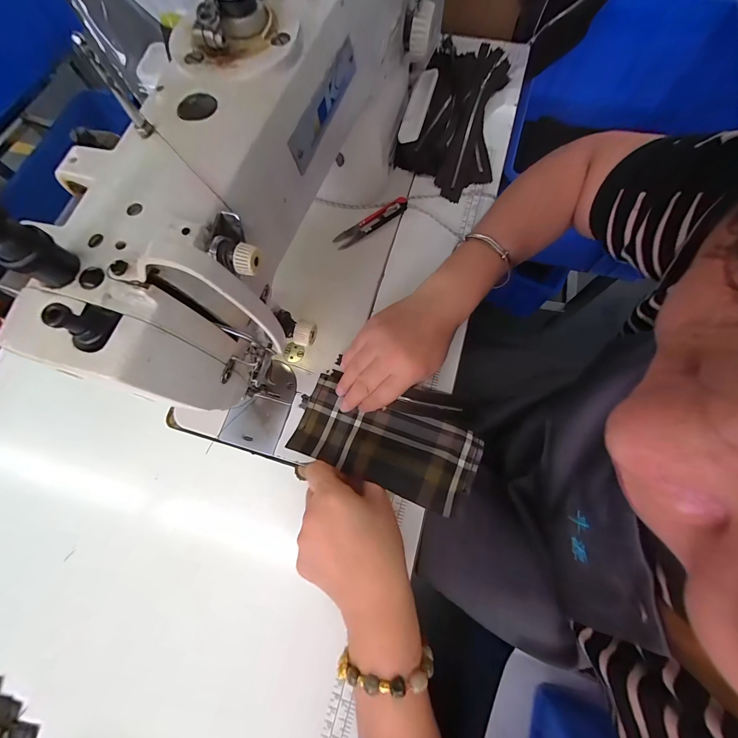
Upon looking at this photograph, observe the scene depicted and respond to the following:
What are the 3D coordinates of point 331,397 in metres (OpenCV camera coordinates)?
(-0.041, 0.031, 0.351)

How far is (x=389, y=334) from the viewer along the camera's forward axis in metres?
0.292

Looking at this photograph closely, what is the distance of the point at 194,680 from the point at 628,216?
0.652 m

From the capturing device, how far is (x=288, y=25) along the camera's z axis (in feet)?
0.610

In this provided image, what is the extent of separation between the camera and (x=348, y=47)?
227 millimetres

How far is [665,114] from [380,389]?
1.223 meters

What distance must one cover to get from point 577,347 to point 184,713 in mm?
1160

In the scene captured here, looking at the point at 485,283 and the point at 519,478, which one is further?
the point at 519,478

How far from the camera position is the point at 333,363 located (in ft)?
1.186

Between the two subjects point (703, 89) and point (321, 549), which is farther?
point (703, 89)

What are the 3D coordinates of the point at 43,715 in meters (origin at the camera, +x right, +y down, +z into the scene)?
(-0.293, 0.311, 0.288)

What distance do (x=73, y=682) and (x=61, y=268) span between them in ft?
1.400

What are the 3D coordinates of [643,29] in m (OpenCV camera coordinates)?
(0.550, -0.682, 0.642)

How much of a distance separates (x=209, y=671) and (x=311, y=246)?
21.06 inches

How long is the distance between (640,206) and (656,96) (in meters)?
0.954

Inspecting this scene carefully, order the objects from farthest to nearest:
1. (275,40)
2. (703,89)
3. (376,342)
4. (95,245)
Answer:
(703,89) > (376,342) > (275,40) > (95,245)

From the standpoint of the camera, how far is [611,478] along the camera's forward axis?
9.44 inches

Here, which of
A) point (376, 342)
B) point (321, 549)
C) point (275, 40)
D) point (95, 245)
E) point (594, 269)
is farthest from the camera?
point (594, 269)

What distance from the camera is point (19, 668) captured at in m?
0.305

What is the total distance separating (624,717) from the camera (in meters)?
0.189

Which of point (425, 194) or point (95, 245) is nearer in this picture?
point (95, 245)

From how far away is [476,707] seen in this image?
0.527 m

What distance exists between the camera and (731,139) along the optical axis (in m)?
0.227
